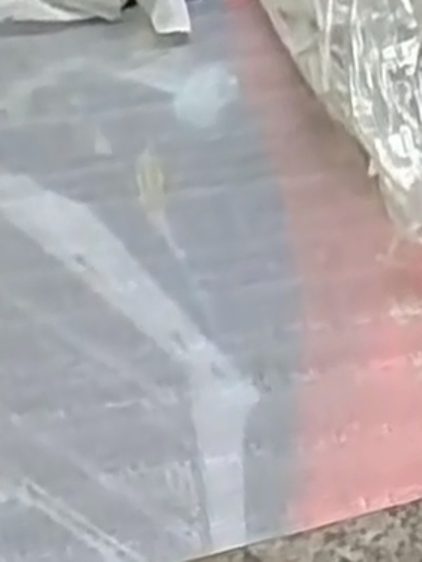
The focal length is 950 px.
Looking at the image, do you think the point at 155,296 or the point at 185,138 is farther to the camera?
the point at 185,138

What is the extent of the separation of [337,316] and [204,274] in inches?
2.20

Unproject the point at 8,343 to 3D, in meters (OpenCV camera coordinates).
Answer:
(-0.077, 0.024, 0.374)

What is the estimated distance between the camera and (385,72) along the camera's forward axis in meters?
0.365

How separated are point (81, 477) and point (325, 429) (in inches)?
3.52

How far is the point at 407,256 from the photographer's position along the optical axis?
0.382 metres

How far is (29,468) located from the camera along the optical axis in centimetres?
34.5

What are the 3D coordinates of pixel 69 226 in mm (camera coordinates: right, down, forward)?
(-57, -22, 403)

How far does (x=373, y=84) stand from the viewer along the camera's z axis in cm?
36.7

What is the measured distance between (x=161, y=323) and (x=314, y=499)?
0.308 ft

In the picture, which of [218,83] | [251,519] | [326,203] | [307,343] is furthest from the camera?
[218,83]

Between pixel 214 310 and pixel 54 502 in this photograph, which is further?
pixel 214 310

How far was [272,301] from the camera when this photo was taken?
14.71 inches

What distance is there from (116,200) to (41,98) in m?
0.066

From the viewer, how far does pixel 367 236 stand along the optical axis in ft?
1.277

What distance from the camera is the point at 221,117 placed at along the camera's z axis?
0.431 meters

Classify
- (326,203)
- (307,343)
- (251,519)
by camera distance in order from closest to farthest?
(251,519)
(307,343)
(326,203)

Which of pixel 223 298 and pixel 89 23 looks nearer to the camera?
pixel 223 298

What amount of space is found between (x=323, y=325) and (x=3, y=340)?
123 mm

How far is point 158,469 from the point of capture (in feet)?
1.119

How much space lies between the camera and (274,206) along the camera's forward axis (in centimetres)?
39.9

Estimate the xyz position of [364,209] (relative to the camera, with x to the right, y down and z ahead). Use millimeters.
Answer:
(63, -29, 398)

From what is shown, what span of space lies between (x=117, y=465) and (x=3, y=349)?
0.219 ft
